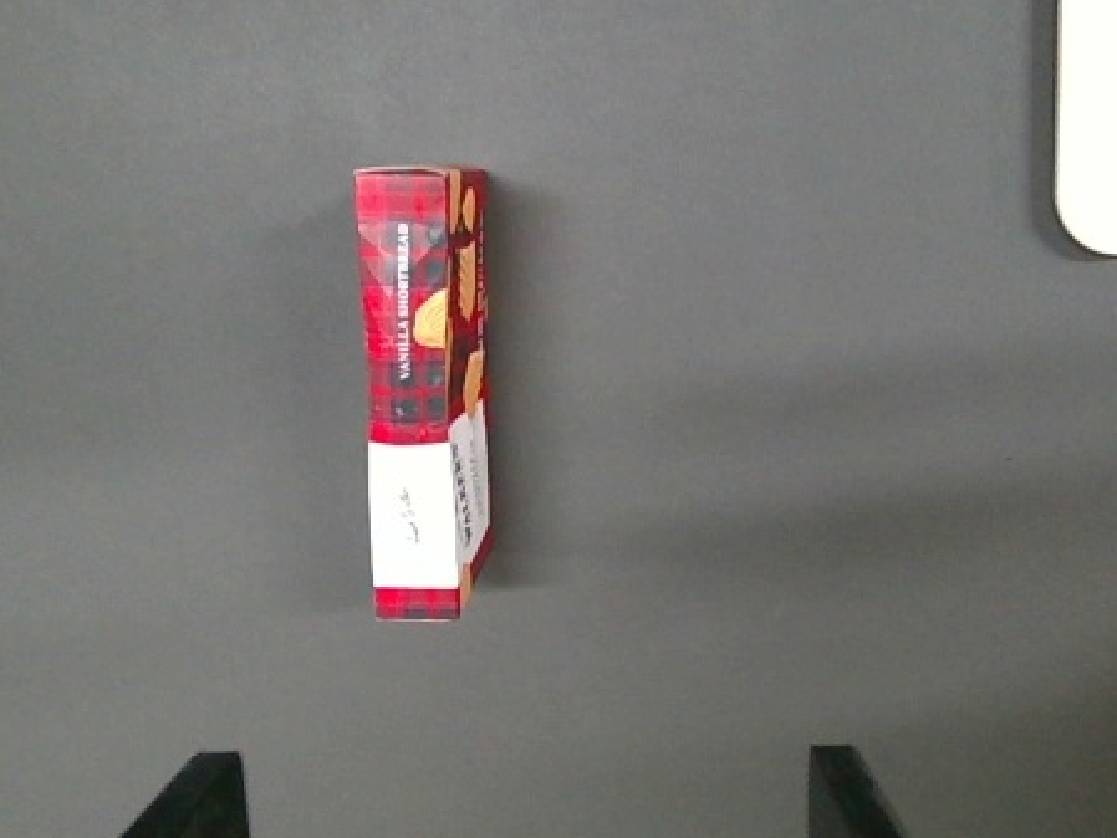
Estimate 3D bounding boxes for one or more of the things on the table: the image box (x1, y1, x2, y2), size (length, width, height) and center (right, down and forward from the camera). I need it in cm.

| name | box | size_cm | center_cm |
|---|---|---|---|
| red shortbread box | [356, 167, 490, 619] | [20.7, 4.8, 10.3] | [-6.1, -1.9, 49.1] |

